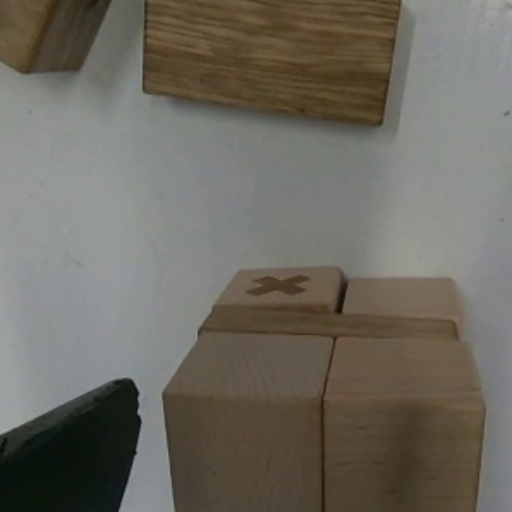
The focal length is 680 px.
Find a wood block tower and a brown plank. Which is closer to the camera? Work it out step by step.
Wood block tower: at (325, 399), depth ≈ 12.3 cm
Brown plank: at (256, 42), depth ≈ 15.7 cm
Depths: 12.3 < 15.7
Answer: wood block tower
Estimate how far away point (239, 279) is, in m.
0.186
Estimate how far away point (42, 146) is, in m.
0.184
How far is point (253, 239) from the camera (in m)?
0.190
